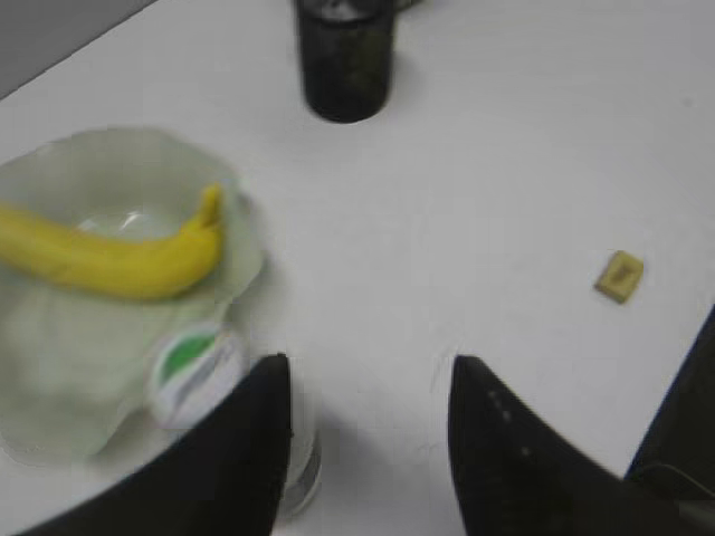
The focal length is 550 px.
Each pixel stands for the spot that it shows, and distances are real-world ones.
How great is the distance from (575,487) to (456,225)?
344 millimetres

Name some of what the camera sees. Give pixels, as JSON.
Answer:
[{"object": "upright clear plastic water bottle", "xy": [196, 374]}]

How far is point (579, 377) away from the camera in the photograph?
0.350 meters

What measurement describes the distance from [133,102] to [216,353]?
366mm

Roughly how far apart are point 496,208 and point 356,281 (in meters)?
0.121

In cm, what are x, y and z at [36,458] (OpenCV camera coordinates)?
(-19.5, 12.8, 33.7)

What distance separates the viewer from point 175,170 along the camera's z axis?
39.4cm

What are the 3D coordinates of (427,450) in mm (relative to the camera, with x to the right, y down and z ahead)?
(42, 121, 331)

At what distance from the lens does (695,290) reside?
0.377 metres

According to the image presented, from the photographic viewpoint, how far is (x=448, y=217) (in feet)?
1.352

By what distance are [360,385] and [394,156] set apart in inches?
7.39

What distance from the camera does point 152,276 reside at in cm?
35.6

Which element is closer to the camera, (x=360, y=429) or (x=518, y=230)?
(x=360, y=429)

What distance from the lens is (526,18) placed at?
0.517m

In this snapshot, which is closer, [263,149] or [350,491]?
[350,491]

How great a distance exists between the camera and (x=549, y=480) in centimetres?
7.3

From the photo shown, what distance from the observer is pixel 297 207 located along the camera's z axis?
0.421 metres
